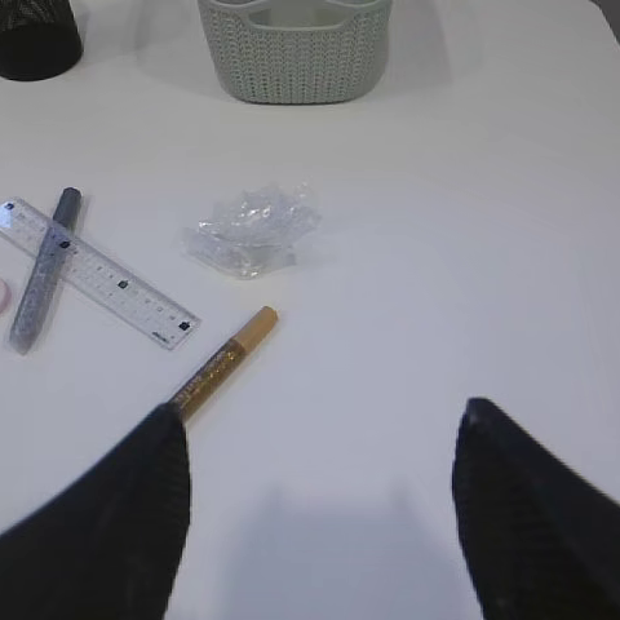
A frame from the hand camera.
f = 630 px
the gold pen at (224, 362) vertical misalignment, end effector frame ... down 12.0 centimeters
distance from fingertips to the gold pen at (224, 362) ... 25.6 centimeters
